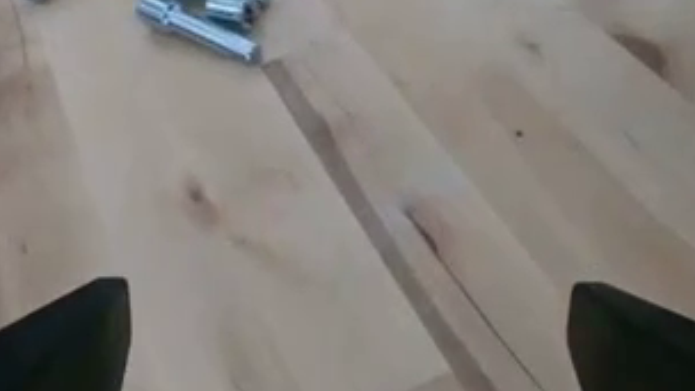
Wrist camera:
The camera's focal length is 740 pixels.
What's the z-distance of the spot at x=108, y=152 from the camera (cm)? 31.4 cm.
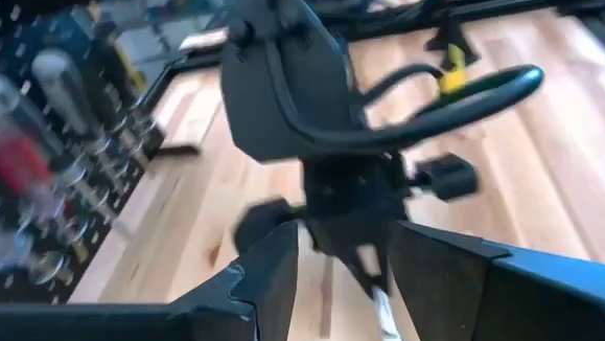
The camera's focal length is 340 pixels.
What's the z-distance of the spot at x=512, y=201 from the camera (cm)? 32.7 cm.
